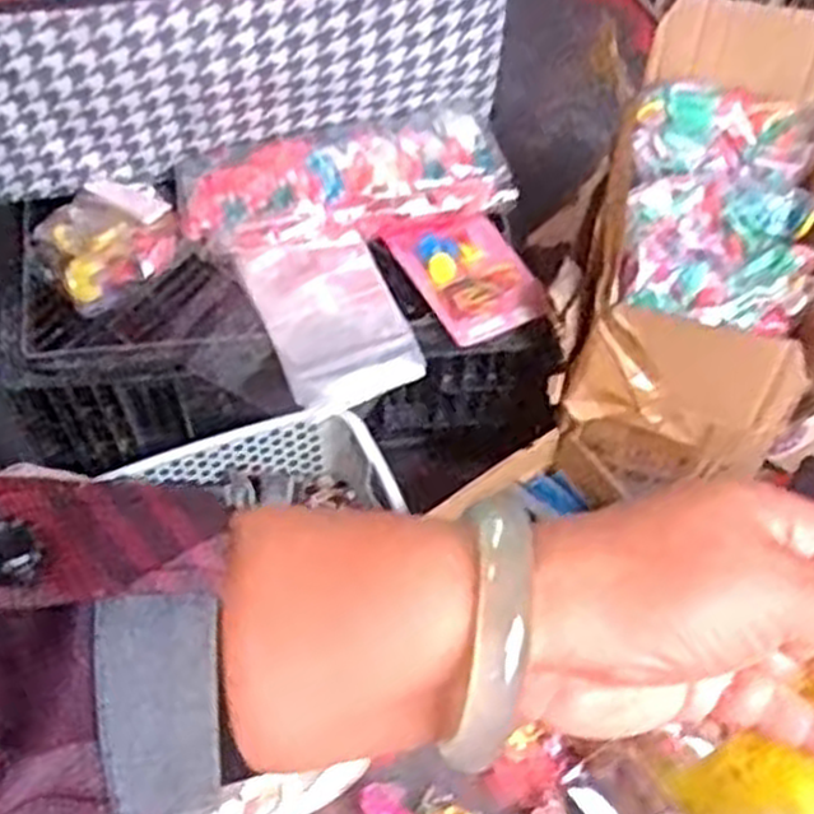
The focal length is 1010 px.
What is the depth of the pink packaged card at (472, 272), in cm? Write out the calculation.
Opposite edges: (378, 231), (546, 311)
Real size: about 13.4 cm
Size in the image = sqrt((546 - 378)^2 + (311 - 231)^2) = 186 px
Distance = focal length * real size / size in the image = 1010 * 13.4 / 186 = 72.8 cm
